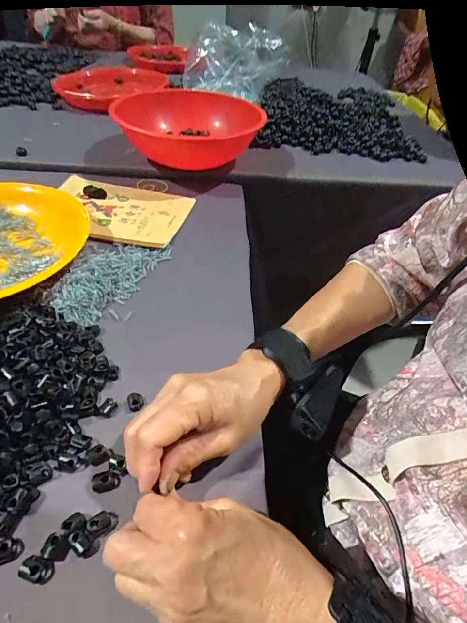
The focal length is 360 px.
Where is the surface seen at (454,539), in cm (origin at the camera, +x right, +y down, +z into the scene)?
(13.2, 13.6, 21.4)

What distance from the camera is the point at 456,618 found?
8.88 inches

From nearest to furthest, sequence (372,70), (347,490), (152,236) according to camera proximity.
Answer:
(347,490), (152,236), (372,70)

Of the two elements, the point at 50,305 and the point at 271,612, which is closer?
the point at 271,612

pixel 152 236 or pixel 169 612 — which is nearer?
pixel 169 612

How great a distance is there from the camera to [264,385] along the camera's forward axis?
0.904 feet

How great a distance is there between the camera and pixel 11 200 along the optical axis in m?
0.498

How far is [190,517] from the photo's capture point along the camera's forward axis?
199 mm

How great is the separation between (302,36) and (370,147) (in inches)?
83.49

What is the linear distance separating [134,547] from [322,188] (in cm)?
67.7

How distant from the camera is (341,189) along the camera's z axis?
72.3 centimetres

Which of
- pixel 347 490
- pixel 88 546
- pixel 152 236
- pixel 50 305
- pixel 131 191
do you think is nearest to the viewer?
pixel 88 546

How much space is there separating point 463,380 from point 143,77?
1.008 meters

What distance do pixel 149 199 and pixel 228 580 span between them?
1.697 feet

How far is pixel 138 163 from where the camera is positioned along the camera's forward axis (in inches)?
26.77

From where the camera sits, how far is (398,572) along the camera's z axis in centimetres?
25.2

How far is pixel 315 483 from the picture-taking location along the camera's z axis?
485 mm

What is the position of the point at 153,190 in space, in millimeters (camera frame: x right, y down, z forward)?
(-133, -201, 595)

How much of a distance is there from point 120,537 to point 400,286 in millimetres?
318

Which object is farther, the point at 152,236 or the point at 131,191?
the point at 131,191

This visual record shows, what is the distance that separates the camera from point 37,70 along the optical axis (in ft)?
3.029

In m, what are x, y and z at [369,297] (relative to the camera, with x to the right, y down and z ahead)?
(0.131, -0.013, 0.344)

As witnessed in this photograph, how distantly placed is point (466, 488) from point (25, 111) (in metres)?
0.968
